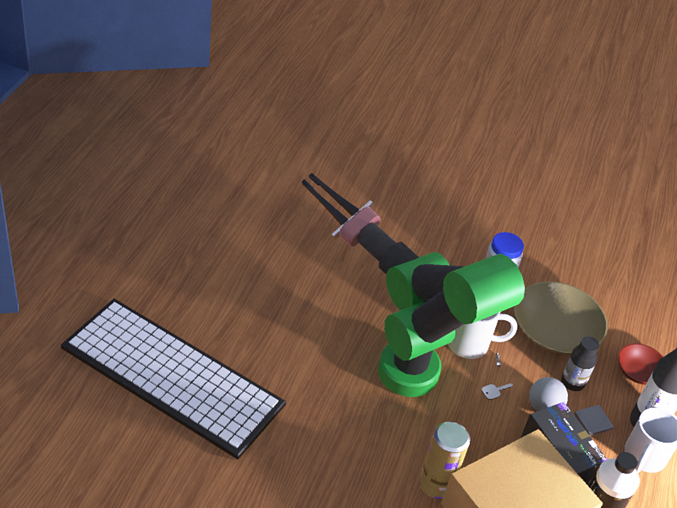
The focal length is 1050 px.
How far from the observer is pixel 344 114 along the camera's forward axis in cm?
224.8

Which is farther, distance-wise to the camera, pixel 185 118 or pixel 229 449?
pixel 185 118

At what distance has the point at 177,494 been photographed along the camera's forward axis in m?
1.558

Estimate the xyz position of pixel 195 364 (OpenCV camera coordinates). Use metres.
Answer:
(-0.232, 0.180, 1.711)

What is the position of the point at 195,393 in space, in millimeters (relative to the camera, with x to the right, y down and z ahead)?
(-228, 222, 1672)

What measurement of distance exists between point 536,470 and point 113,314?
73.7 centimetres

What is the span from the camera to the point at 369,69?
237.4 cm

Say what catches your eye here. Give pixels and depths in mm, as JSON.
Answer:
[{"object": "mug", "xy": [649, 448], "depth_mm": 1634}, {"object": "ball", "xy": [547, 393], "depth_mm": 1703}]

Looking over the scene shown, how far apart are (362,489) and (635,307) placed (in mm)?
670

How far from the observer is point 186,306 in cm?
181.7

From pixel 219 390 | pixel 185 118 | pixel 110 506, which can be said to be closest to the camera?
pixel 110 506

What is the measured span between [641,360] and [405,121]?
0.735m

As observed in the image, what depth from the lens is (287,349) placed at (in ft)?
5.832

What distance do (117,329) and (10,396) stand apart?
0.660 feet

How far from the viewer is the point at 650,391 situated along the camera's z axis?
1.684 metres

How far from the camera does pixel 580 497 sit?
153.7 cm

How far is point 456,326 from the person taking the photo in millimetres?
1568

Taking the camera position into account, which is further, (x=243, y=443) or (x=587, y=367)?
(x=587, y=367)
